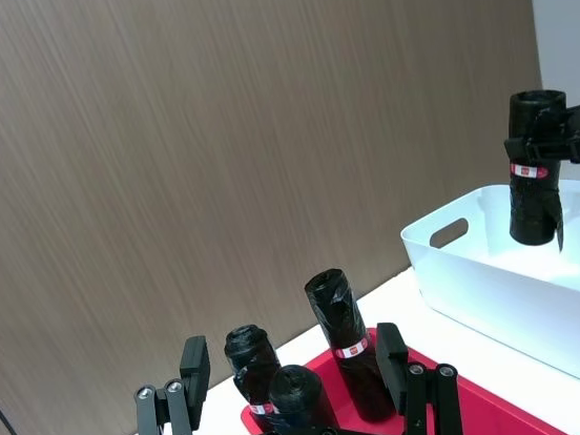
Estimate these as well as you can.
distance camera to pixel (446, 152) = 70.9 cm
pixel of the black roll = (534, 167)
